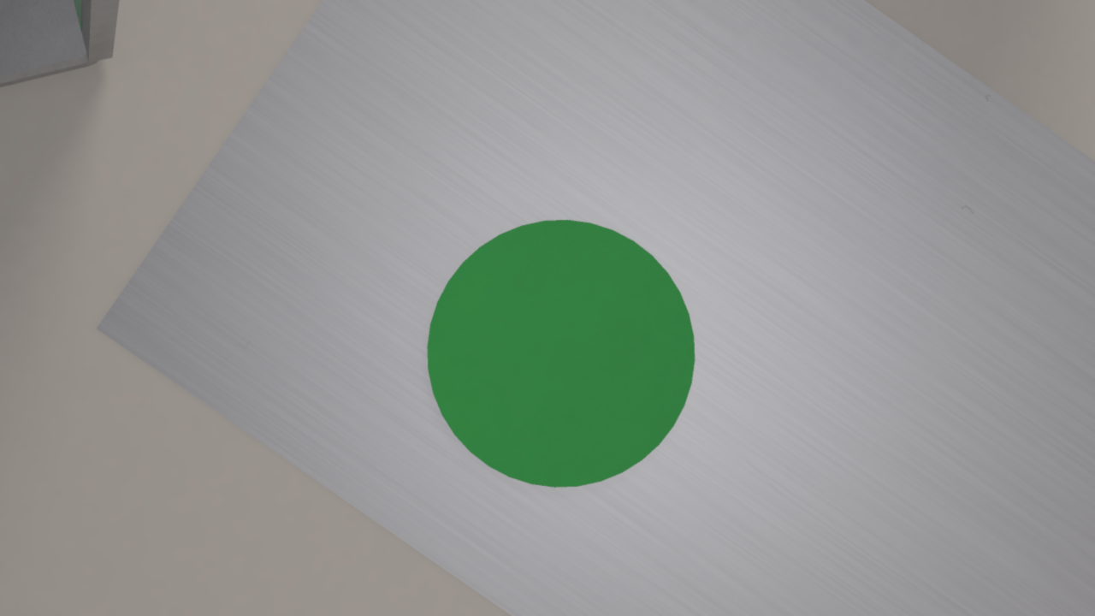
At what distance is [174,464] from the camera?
66.0cm

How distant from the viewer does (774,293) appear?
65.8cm

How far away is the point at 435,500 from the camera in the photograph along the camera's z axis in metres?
0.660

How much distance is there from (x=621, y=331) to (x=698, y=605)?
0.318 feet

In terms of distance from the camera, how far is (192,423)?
66.0cm

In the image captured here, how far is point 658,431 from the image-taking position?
2.150ft

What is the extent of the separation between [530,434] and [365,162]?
0.108 meters

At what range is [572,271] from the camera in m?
0.654

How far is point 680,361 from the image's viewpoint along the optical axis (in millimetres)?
655

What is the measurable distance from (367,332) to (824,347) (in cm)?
15.5

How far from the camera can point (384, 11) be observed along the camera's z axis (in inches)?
25.85

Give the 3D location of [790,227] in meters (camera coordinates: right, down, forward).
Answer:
(0.082, -0.027, 0.658)

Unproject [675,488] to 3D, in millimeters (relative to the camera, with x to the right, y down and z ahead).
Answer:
(43, 61, 660)

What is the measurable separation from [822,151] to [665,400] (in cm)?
10.0

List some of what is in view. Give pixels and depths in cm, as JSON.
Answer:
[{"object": "coaster", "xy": [560, 353], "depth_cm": 65.5}]
